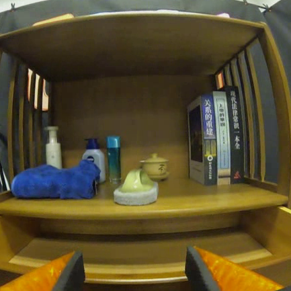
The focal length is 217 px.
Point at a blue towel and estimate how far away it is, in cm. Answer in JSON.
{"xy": [57, 183], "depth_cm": 39.4}
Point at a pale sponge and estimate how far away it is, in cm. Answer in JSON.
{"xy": [136, 189], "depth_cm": 37.1}
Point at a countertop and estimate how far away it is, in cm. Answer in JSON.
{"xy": [208, 202], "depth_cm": 36.1}
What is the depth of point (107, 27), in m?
0.342
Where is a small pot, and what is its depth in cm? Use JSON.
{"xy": [156, 167], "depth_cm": 59.1}
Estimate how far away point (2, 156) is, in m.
1.027
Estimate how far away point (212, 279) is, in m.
0.094
